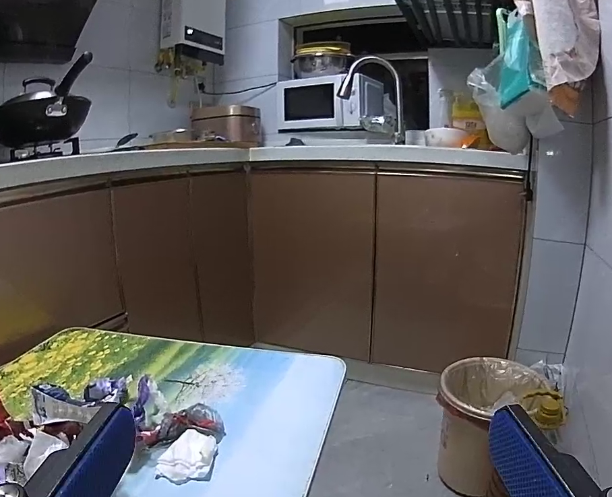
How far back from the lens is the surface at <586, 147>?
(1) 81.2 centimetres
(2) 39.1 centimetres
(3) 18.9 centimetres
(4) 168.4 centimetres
(1)
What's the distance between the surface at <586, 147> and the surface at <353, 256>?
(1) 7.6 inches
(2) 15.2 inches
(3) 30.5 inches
(3)
